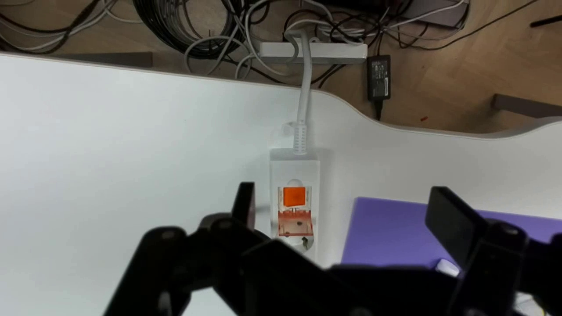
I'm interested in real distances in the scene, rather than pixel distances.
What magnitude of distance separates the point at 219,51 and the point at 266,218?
2.495ft

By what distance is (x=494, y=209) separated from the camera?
37.3 centimetres

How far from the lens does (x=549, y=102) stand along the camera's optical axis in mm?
1095

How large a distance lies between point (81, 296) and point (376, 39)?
0.970m

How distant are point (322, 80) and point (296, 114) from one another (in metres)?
0.782

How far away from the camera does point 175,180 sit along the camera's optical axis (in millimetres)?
347

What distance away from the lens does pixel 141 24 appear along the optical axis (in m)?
0.960

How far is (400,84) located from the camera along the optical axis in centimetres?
105.9

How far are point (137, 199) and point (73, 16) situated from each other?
877 mm

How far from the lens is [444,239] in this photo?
0.471 feet

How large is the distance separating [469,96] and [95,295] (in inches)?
45.42

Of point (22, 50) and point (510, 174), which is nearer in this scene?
point (510, 174)

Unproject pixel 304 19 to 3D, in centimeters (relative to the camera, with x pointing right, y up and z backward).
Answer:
(6.5, 42.2, -96.8)

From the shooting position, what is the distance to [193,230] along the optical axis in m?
0.367

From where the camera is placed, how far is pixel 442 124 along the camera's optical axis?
110.5 cm

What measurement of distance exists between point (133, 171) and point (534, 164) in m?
0.438

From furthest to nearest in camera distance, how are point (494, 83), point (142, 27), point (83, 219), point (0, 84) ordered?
point (494, 83), point (142, 27), point (83, 219), point (0, 84)

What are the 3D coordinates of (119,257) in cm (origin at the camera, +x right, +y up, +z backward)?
(-19.0, -11.4, -37.5)

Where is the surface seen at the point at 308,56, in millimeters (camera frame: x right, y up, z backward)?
(27, 107, -335)

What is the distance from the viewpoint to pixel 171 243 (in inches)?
4.02

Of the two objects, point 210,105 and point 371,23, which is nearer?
point 210,105

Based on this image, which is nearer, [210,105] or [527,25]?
[210,105]

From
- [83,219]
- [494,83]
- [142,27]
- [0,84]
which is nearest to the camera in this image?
[0,84]
